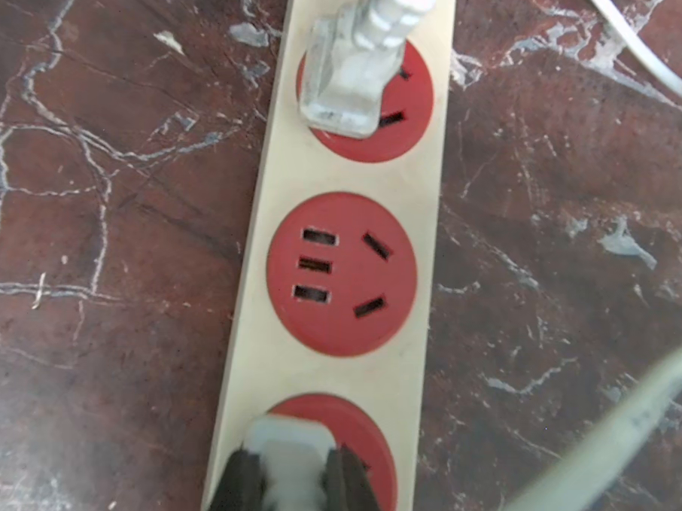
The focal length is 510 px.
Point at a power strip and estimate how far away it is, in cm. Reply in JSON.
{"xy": [371, 372], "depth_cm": 12.0}
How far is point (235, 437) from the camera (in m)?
0.114
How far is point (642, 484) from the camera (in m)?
0.180
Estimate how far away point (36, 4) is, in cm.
15.3
